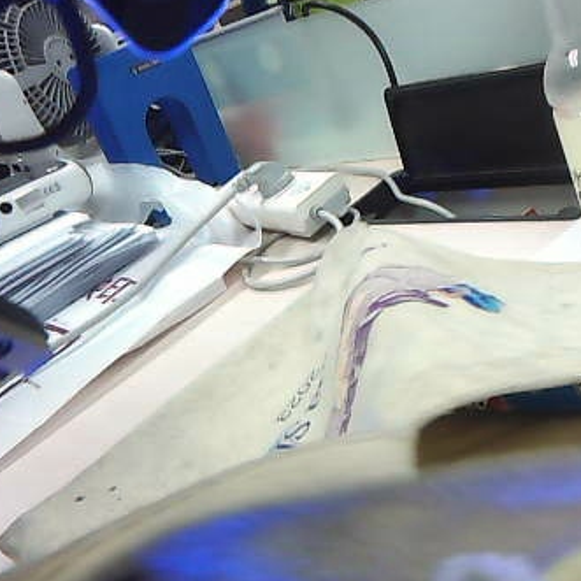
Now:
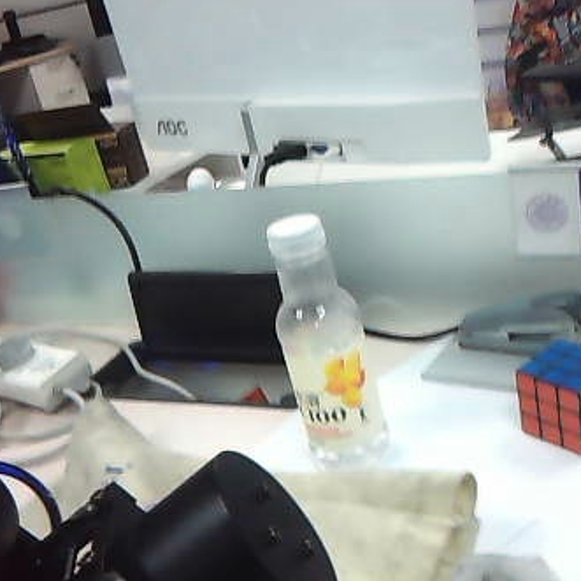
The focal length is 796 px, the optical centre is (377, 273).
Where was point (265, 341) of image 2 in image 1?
[544, 158]
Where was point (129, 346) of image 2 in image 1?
[390, 176]
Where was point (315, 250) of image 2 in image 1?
out of view
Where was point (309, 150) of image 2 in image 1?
out of view
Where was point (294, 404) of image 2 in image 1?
[575, 213]
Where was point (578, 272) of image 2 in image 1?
out of view
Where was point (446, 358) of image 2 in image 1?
out of view
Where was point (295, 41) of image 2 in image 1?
out of view
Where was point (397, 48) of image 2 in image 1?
out of view
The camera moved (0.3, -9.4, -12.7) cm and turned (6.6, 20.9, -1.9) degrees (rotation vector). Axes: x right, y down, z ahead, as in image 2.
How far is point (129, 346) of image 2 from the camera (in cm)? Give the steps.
Same point in image 1: (390, 176)
Lens distortion: small
With the camera's turn undone = (390, 176) rotated by (-6.6, -20.9, 1.9) degrees = (91, 261)
Shift in y = 261 - 346 = -85 px
Pixels from centre = 261 - 273 = -12 px
Depth = (focal length * move down - pixels from centre * move ahead) / shift = (796 * (-9.4) - (-12) * (-12.7)) / (-85) = (-7482.4 - 152.4) / (-85) = -7634.8 / (-85) = 89.8 cm
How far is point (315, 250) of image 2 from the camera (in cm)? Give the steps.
Same point in image 1: out of view, so can't triangulate
Depth ≈ 57.2 cm
